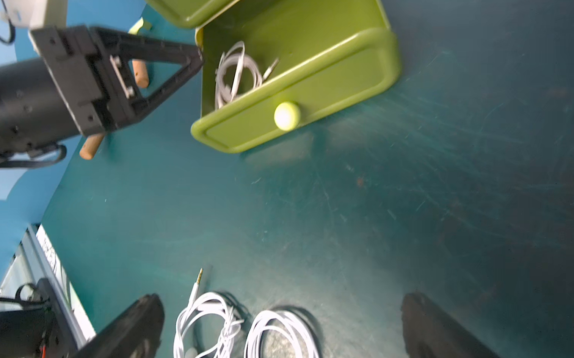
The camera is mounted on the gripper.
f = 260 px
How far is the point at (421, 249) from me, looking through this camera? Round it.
7 inches.
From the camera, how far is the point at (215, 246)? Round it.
11 inches.
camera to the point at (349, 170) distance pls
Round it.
9 inches.
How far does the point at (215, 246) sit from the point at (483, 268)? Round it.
9 inches.
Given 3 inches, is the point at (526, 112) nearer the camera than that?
No.
